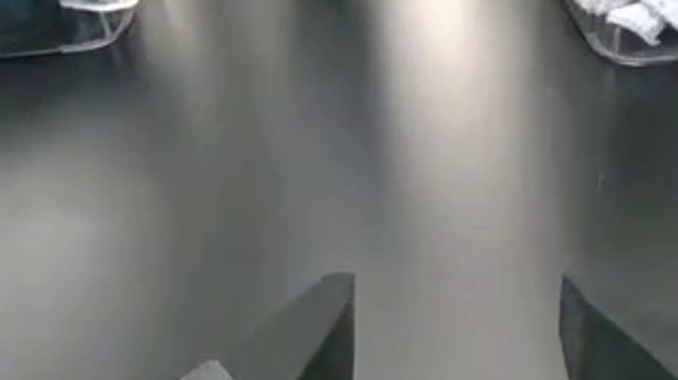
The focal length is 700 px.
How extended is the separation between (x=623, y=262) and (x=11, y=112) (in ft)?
1.268

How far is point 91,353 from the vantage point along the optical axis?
12.03 inches

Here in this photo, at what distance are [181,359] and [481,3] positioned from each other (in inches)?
13.94

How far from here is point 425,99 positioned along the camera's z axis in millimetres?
427

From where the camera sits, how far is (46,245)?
36.3 cm

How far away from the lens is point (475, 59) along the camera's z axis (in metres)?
0.460

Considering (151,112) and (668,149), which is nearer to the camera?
(668,149)

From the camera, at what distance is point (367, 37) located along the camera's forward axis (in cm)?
49.5

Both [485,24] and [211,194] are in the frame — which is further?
[485,24]

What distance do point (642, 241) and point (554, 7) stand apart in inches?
9.81

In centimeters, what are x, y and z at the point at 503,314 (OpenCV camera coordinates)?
(7.0, 5.3, 29.4)

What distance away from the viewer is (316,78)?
1.509 feet

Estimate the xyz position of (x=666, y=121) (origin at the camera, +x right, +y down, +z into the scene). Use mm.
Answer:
(189, -40, 385)

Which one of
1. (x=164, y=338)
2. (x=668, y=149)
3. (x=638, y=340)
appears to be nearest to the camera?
(x=638, y=340)

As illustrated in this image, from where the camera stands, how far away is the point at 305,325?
86 millimetres

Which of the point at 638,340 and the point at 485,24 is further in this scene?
the point at 485,24

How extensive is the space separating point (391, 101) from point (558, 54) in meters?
0.122

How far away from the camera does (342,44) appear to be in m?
0.493

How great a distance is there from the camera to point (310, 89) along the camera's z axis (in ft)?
1.481

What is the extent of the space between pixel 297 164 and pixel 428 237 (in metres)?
0.094

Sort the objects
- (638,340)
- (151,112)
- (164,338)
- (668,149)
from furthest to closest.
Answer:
(151,112) > (668,149) > (164,338) > (638,340)

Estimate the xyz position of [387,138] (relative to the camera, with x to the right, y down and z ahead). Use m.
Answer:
(0.028, -0.030, 0.401)

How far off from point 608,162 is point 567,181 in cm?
2.9
